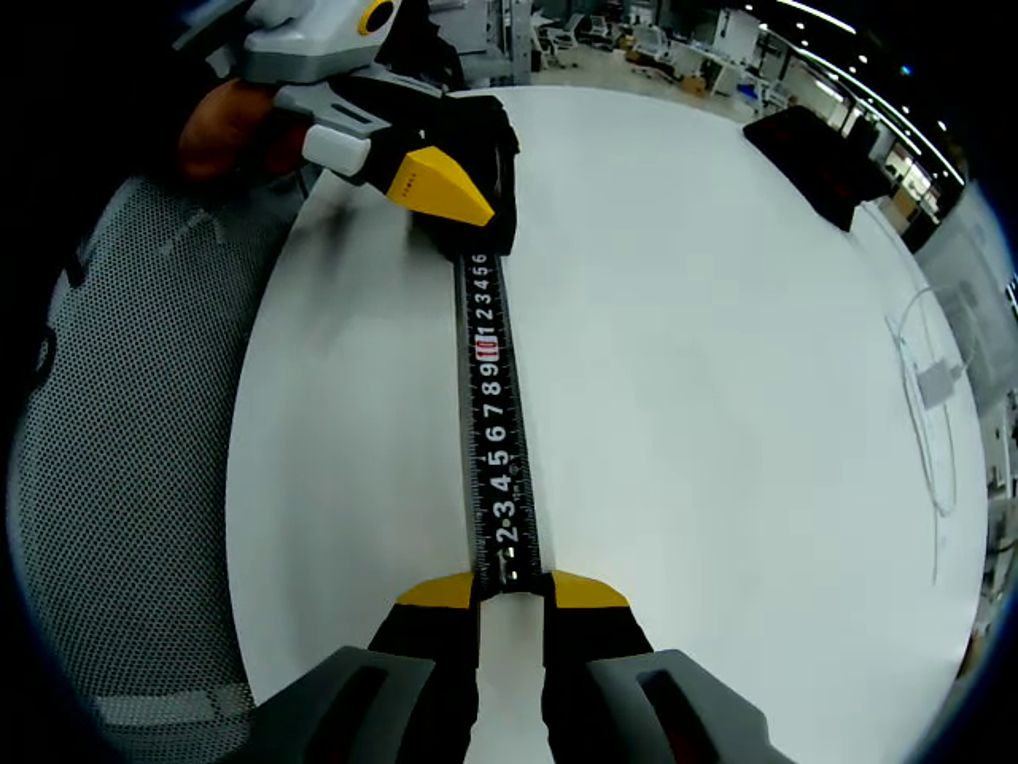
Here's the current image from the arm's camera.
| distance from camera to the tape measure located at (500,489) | 4.6 inches. |
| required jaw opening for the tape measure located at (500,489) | 0.9 inches. |
